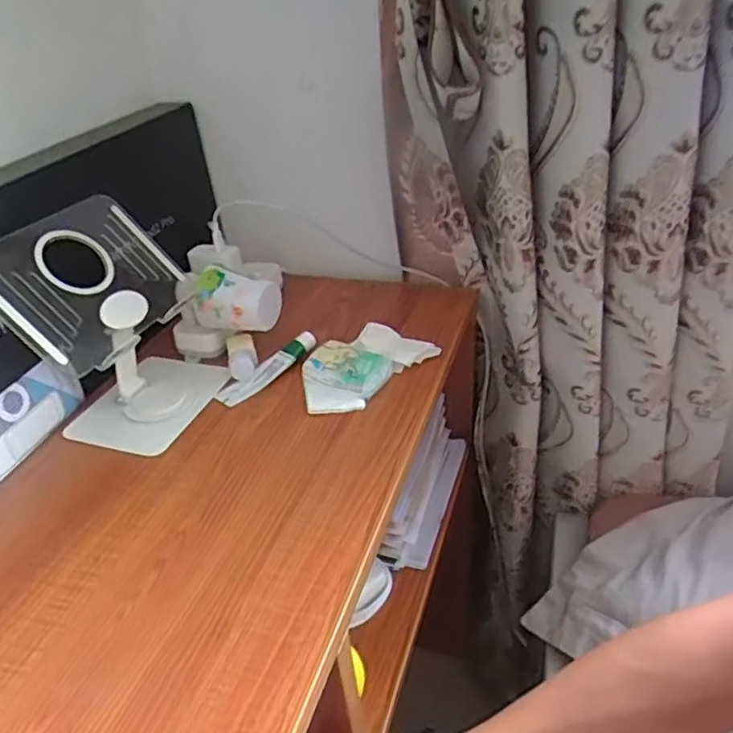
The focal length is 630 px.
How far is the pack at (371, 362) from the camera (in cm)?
60.3
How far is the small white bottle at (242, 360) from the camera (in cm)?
62.0
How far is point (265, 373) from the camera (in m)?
0.608
